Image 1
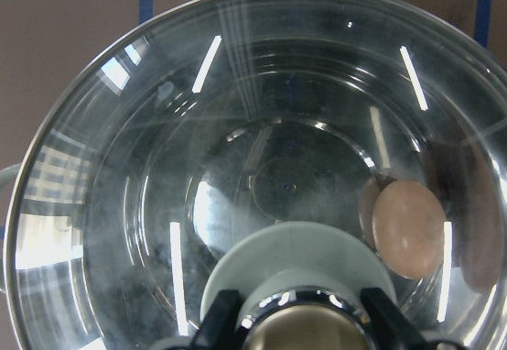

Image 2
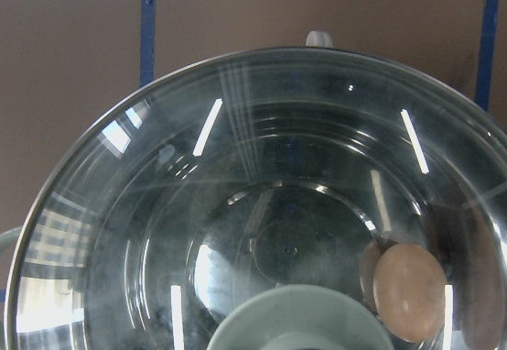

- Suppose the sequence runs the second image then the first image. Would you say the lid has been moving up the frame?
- yes
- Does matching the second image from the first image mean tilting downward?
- no
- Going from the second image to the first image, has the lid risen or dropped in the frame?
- risen
